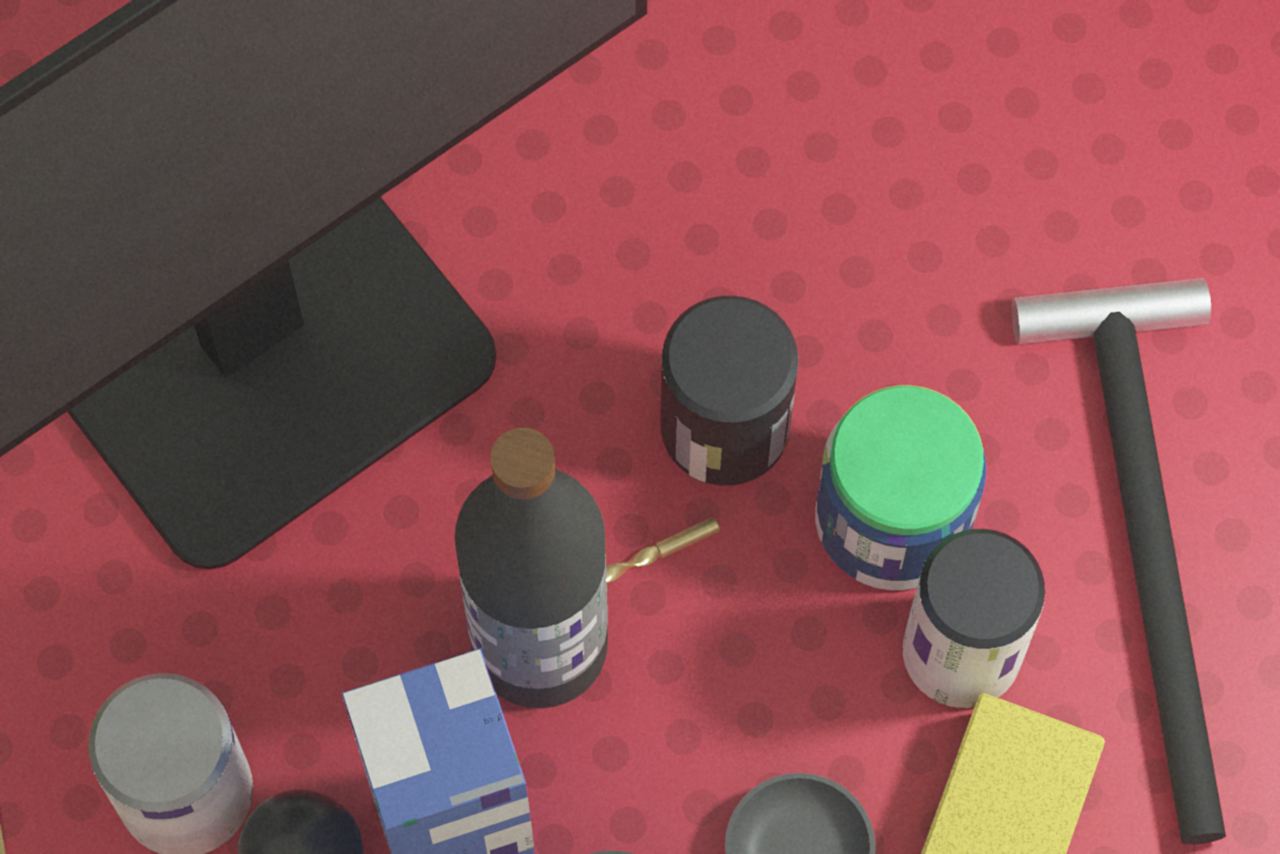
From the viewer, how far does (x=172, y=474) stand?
1.86 meters

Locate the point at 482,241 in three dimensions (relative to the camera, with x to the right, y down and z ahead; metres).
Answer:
(-0.092, -0.108, 1.924)

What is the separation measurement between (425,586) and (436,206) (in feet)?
0.77

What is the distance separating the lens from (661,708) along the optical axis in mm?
1825

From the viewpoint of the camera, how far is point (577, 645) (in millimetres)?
1738

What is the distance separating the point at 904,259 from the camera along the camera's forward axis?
1.92 meters

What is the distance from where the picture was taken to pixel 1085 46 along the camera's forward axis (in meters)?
1.97

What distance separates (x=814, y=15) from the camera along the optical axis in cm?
197.6

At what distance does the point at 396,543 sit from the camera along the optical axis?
1.86 m

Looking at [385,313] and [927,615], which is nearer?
[927,615]

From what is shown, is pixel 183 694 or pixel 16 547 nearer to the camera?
pixel 183 694

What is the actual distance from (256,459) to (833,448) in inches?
13.18

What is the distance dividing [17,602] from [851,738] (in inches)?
18.55

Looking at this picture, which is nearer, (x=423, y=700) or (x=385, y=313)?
(x=423, y=700)

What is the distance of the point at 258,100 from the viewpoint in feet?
5.27

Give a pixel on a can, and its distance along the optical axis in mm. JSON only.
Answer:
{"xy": [972, 616], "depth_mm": 1716}

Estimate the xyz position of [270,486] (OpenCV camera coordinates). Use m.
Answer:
(-0.208, 0.034, 1.860)

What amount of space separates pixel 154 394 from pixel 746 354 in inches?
13.73
